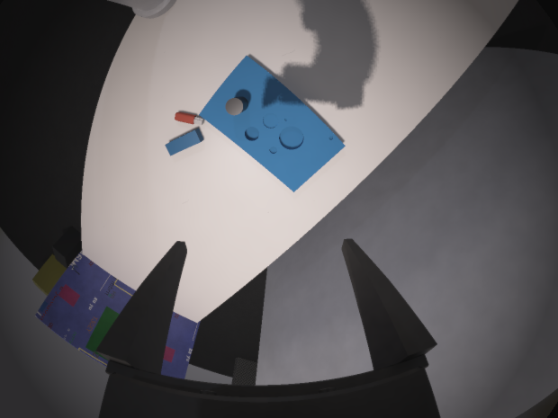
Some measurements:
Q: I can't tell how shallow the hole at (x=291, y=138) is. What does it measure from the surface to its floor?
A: 1.0 cm.
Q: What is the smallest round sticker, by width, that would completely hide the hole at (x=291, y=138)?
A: 3.9 cm.
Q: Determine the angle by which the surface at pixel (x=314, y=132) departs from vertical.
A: 90°.
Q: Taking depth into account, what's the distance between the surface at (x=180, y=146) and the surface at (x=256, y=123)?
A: 14.0 cm.
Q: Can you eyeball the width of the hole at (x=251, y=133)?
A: 2.4 cm.
